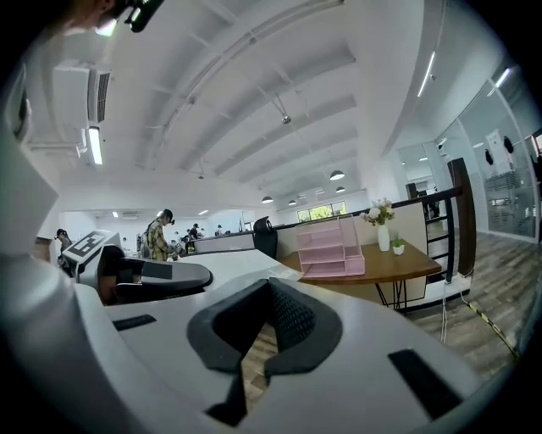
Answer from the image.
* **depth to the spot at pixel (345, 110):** 102 in.
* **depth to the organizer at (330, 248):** 23 in.
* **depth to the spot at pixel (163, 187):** 147 in.
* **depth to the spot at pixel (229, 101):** 82 in.
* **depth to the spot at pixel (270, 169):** 199 in.
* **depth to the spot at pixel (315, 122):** 120 in.
